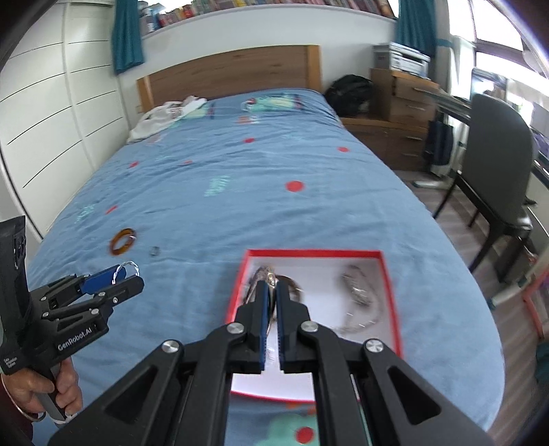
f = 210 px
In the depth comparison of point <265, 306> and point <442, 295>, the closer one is point <265, 306>.
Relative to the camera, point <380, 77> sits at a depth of 116.5 cm.
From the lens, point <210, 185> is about 54.0 cm away.
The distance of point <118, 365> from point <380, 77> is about 203.7 cm.
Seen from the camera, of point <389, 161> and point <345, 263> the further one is point <389, 161>.
